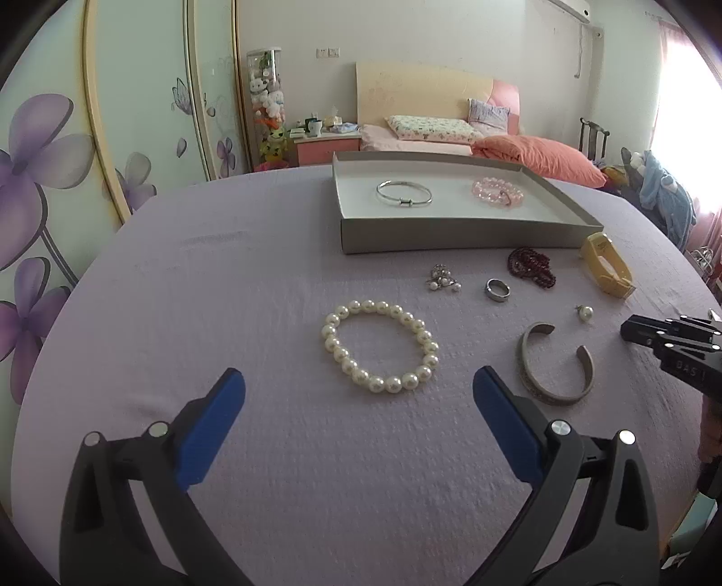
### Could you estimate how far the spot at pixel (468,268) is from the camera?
Somewhere near 225 mm.

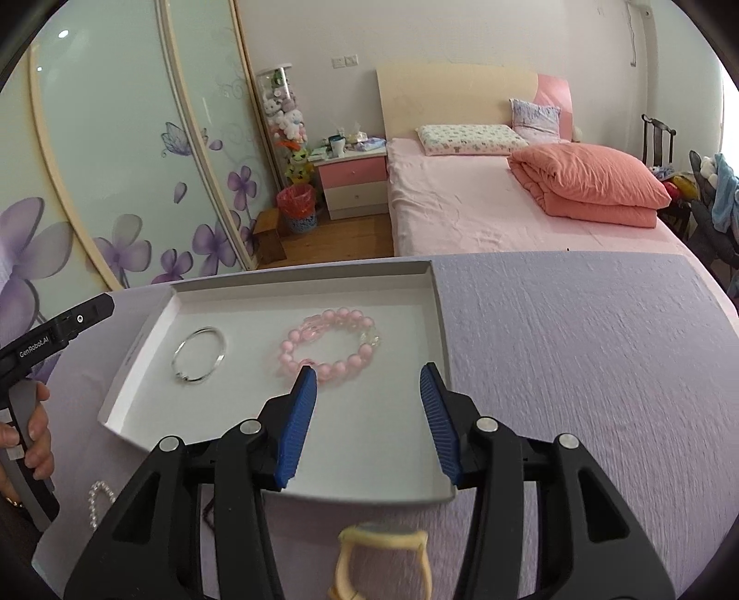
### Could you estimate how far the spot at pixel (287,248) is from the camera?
Somewhere near 1787 mm.

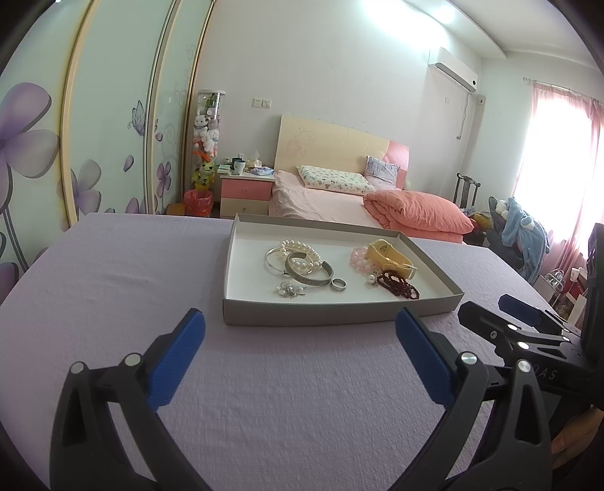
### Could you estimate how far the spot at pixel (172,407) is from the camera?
Somewhere near 125 mm.

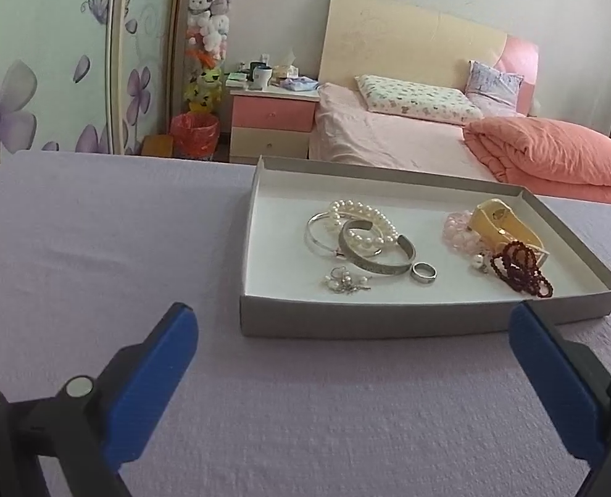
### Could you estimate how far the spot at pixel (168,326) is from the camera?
Somewhere near 98 mm.

